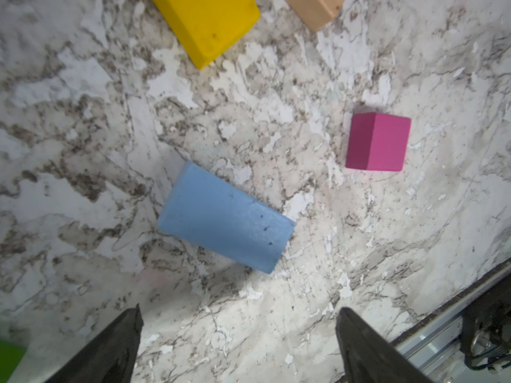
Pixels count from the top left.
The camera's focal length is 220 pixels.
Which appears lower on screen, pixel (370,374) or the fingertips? pixel (370,374)
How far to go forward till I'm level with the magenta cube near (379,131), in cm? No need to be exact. 6 cm
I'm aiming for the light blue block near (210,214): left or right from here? left
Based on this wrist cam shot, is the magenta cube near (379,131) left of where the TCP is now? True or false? false
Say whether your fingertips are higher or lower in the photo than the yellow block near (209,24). lower
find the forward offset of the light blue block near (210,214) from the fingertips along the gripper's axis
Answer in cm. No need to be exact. 2 cm
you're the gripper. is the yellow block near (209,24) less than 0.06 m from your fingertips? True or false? false
